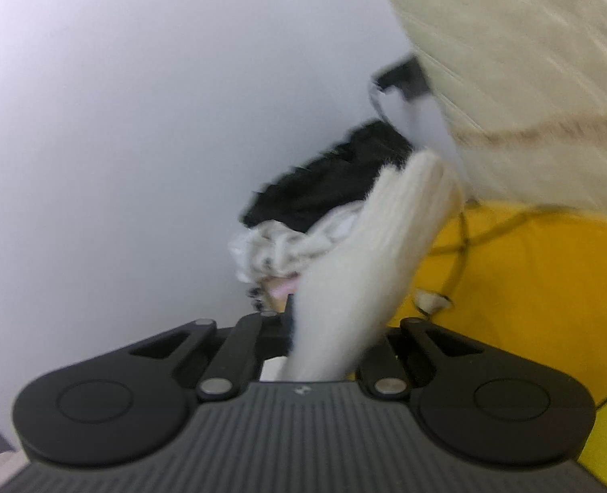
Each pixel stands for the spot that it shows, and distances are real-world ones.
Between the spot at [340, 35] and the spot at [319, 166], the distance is 45.1 centimetres.
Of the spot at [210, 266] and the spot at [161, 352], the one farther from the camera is the spot at [210, 266].
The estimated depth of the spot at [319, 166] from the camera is 60.9 centimetres.
